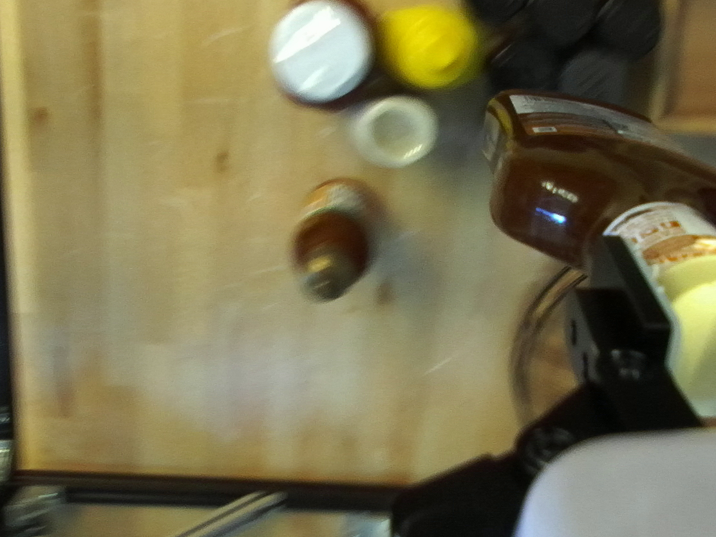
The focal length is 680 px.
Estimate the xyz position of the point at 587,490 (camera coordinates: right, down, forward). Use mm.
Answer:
(25, 24, 71)

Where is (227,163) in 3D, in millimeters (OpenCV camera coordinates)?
(-102, -84, 557)

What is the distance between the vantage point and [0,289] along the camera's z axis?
0.597m

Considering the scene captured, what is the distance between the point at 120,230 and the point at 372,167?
211mm

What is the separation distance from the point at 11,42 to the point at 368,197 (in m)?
0.282

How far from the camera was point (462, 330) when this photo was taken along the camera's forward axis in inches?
23.78

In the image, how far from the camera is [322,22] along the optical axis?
0.376 metres

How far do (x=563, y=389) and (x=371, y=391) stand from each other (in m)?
0.175

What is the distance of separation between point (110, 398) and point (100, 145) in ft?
0.739

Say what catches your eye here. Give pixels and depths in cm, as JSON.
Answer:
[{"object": "brown bottle", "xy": [595, 173], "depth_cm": 20.6}]

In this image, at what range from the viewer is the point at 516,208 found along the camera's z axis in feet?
0.738

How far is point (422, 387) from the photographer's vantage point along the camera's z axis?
2.047 ft

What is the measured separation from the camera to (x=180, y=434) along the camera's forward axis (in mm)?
643

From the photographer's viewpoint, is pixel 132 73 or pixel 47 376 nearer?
pixel 132 73

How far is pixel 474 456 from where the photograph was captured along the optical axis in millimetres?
649

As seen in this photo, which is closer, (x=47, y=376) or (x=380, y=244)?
(x=380, y=244)

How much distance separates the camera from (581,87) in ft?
1.378

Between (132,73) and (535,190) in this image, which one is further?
(132,73)
